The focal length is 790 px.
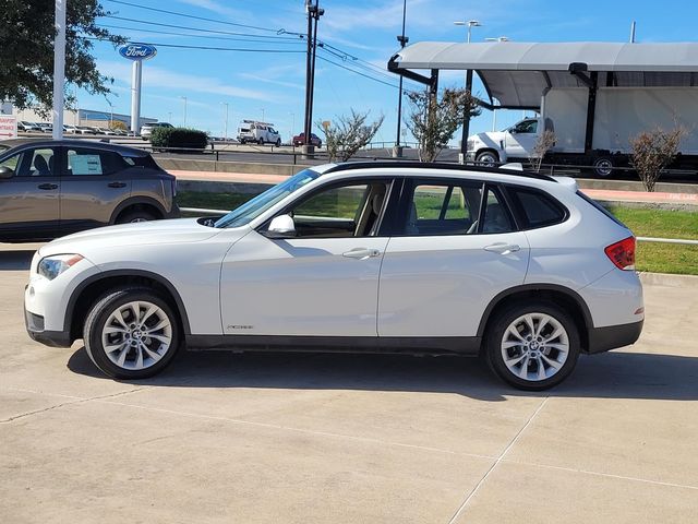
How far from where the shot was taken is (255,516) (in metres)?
3.72

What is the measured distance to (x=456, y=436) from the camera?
16.2 feet

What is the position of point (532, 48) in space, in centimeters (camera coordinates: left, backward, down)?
(-755, -3225, -876)

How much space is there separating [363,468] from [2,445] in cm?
205

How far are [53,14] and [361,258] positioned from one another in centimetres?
1393

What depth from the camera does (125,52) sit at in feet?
140

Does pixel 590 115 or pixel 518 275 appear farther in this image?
pixel 590 115

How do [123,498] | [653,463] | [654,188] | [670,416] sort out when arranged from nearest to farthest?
[123,498] → [653,463] → [670,416] → [654,188]

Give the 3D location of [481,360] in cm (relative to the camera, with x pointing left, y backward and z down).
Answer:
(-114, -674, 85)

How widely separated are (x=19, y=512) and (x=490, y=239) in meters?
3.63

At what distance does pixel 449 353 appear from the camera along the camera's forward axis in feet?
19.3

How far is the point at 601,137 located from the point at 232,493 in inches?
1186

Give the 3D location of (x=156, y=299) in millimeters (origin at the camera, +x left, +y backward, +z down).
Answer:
(1397, -5699, 273)

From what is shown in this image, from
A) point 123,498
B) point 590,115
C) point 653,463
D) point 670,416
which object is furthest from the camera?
point 590,115

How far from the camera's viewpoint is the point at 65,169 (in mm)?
10945

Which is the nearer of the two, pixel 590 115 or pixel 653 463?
pixel 653 463

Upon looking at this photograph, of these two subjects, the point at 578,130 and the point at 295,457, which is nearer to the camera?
the point at 295,457

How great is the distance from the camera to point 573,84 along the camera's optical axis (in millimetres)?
37875

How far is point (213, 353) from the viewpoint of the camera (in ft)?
22.1

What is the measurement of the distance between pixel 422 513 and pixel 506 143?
28722 millimetres

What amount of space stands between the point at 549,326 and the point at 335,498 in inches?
102

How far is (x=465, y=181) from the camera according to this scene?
605 cm

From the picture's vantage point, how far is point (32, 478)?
13.3 feet
